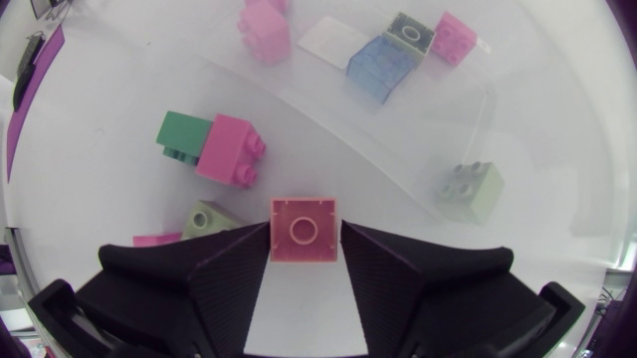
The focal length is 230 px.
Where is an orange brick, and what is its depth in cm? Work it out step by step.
Location: (304, 228)
Opposite edges: (303, 198), (303, 262)
Size in pixels = 262 − 198 = 64 px
Actual size ≈ 3.6 cm
Depth = focal length × actual size ÷ size in pixels = 230 × 3.6 ÷ 64 = 12.9 cm
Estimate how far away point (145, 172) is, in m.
0.130
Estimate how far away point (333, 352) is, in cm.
11.0
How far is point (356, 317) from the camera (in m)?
0.115
